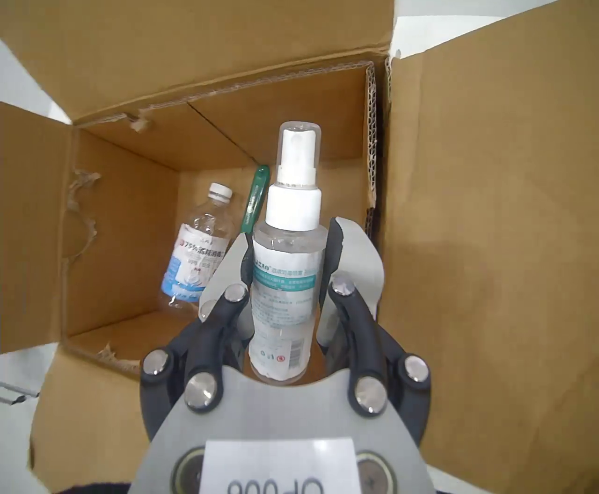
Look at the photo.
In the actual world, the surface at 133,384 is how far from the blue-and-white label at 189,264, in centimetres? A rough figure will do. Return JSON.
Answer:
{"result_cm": 13}
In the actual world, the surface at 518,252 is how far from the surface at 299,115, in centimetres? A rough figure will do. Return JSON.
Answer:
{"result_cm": 18}
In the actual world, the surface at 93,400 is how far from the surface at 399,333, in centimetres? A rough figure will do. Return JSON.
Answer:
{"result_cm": 25}
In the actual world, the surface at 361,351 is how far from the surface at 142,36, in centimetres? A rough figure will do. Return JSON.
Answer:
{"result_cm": 22}
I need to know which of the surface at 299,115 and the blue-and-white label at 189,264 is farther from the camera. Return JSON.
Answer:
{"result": "blue-and-white label at 189,264"}
